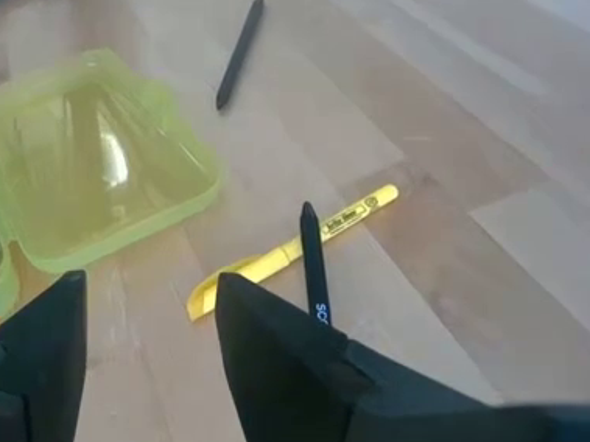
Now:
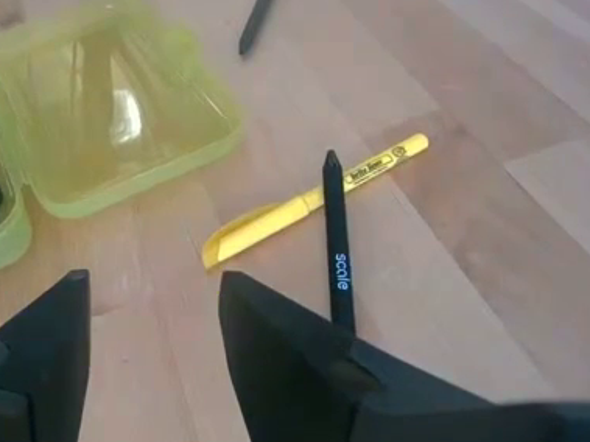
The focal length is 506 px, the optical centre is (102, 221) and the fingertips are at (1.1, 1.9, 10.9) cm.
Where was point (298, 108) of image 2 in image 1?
[274, 160]
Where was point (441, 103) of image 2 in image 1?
[407, 154]
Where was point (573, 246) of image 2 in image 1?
[538, 290]
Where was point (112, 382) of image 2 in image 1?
[101, 437]
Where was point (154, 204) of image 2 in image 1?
[140, 258]
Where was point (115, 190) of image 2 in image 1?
[102, 244]
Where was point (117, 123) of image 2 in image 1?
[104, 177]
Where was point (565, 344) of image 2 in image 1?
[537, 386]
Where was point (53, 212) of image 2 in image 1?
[41, 267]
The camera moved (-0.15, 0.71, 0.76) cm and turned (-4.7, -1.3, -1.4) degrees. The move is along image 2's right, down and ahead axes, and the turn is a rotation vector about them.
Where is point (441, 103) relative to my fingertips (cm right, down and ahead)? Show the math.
Same point in image 1: (407, 154)
Lens distortion: small
With the camera's turn undone = (407, 154) rotated by (4.7, 1.3, 1.4) degrees = (429, 118)
Disparity in y = 118 - 103 = 15 px
Pixels from centre = 118 - 221 = -103 px
Depth = (focal length * move down - pixels from centre * move ahead) / disparity = (506 * 0.71 - (-103) * 0.76) / 15 = (359.26 - (-78.28)) / 15 = 437.54 / 15 = 29.2 cm
Right of the camera ~ 19.8 cm
Down from the camera ~ -6.9 cm
From the fingertips = (right, down, depth) - fingertips = (19.8, -6.9, 29.2) - (1.1, 1.9, 10.9) = (18.7, -8.8, 18.3) cm
Between the fingers? no
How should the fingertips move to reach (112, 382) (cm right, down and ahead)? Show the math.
Same point in image 1: (101, 437)
Lens distortion: small
With the camera's turn undone = (101, 437) rotated by (4.7, 1.3, 1.4) degrees = (108, 390)
Disparity in y = 390 - 382 = 8 px, too small to triangulate
Depth by eye ~ 25.4 cm
Right of the camera = (x - centre x) * depth / focal length = (112 - 102) * 25.4 / 506 = 0.5 cm
Down from the camera = (y - centre y) * depth / focal length = (382 - 221) * 25.4 / 506 = 8.1 cm
From the fingertips = (right, down, depth) - fingertips = (0.5, 8.1, 25.4) - (1.1, 1.9, 10.9) = (-0.6, 6.2, 14.5) cm
Between the fingers? no
